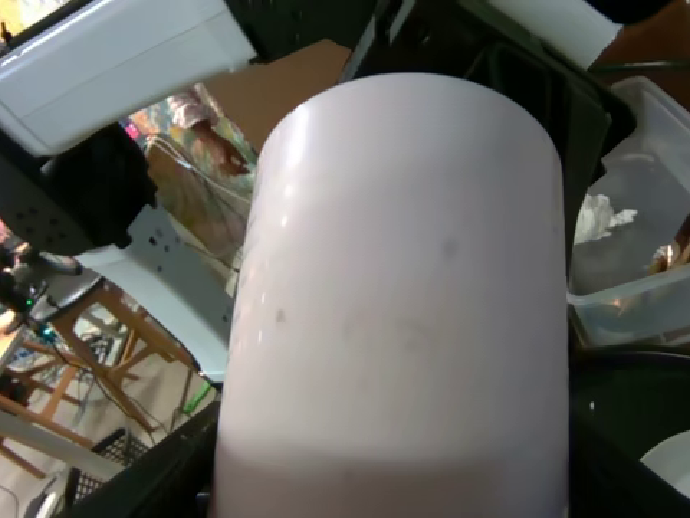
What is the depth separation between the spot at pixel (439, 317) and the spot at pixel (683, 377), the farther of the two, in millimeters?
329
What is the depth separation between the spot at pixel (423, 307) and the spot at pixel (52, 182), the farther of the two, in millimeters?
251
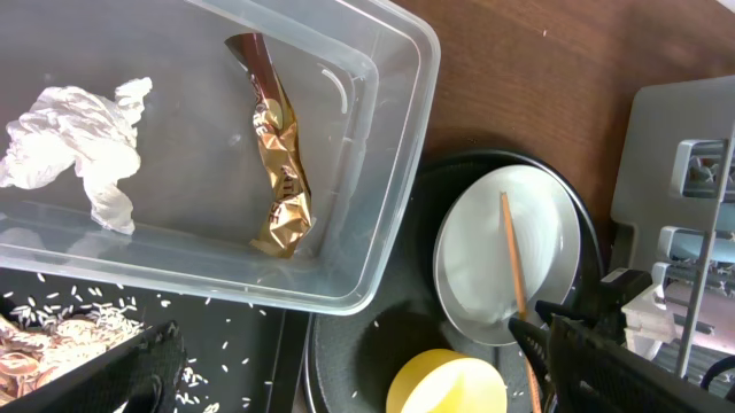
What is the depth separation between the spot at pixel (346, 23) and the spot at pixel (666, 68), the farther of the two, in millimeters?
231
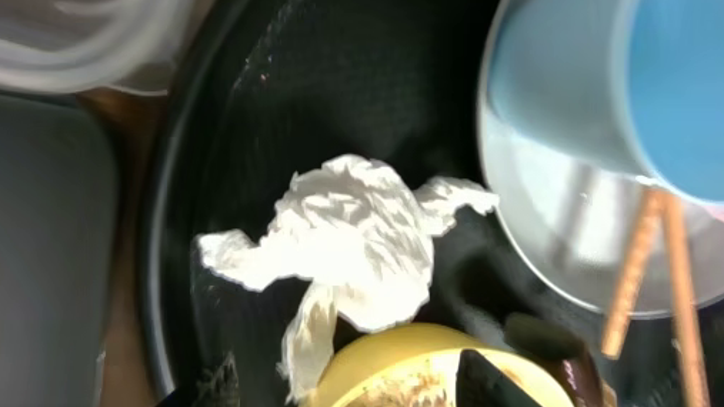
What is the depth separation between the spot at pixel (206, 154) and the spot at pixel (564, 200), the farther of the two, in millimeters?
38
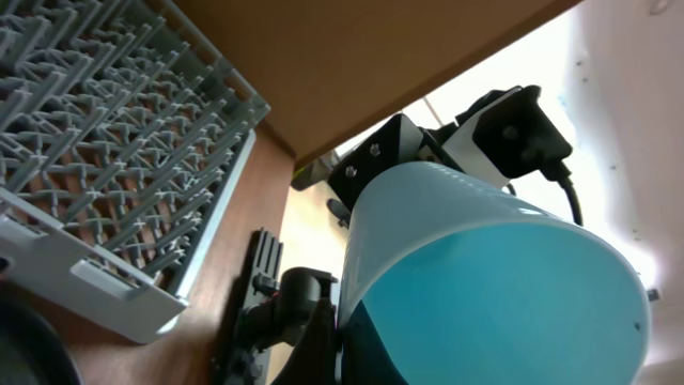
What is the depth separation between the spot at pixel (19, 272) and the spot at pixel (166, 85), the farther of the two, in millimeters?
286
